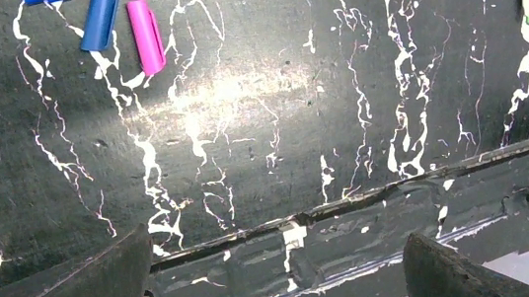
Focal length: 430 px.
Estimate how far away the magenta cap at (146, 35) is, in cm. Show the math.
Physical size: about 4.0 cm
Edges: (138, 0), (156, 72)
Size in pixels = sqrt((156 - 138)^2 + (72 - 0)^2) = 74 px
Depth = focal length * physical size / size in pixels = 430 * 4.0 / 74 = 23.2 cm
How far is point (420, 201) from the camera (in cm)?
40.2
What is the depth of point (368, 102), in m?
0.335
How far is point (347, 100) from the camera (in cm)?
32.7
